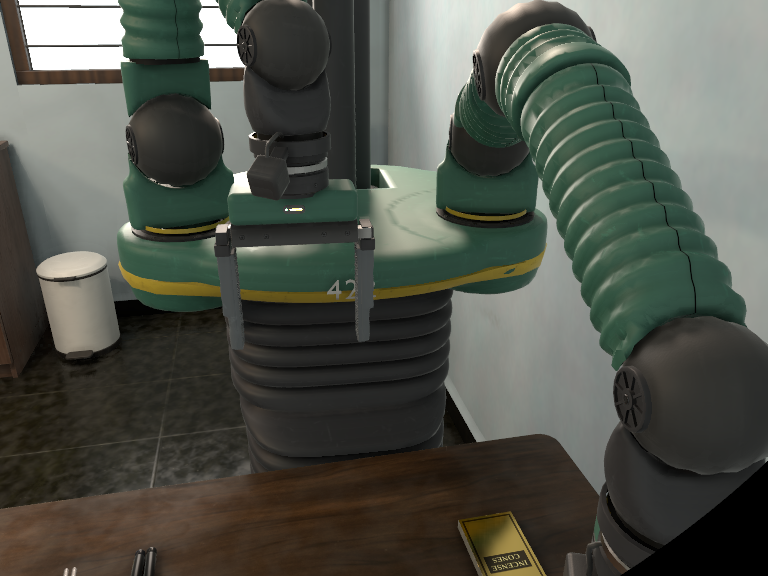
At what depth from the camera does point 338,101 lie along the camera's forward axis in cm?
77.6

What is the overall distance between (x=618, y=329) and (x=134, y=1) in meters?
0.61

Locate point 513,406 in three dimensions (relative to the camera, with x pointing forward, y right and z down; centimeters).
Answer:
(162.6, 33.5, 30.7)

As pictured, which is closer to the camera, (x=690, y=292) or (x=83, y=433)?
(x=690, y=292)

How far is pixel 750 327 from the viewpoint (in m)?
0.82

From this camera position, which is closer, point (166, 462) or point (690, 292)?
point (690, 292)

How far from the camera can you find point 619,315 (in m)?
0.30

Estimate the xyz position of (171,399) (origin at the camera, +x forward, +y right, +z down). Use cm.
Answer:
(223.5, -75.6, 39.7)

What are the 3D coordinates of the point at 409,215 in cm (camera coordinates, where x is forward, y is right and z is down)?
(84.8, 3.4, -9.8)

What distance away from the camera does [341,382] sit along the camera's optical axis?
87.4 cm

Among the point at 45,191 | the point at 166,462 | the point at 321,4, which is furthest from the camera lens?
the point at 45,191

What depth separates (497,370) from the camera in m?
1.72

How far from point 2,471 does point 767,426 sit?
2.14 meters

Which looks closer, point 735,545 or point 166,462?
point 735,545

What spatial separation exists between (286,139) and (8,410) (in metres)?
2.13

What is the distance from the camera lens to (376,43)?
2603mm

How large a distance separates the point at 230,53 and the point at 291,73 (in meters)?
2.28

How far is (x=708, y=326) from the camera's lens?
27.8 cm

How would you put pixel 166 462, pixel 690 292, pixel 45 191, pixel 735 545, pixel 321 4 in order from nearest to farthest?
pixel 735 545, pixel 690 292, pixel 321 4, pixel 166 462, pixel 45 191

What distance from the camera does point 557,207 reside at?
14.58 inches

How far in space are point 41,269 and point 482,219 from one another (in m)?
2.11

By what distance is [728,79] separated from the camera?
2.688 ft

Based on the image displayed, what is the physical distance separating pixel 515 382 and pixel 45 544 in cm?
116.0
